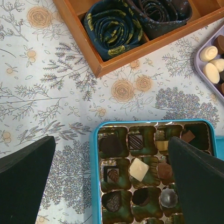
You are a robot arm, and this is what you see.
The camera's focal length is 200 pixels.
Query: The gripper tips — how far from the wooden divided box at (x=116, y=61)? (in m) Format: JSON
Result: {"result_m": 0.172}
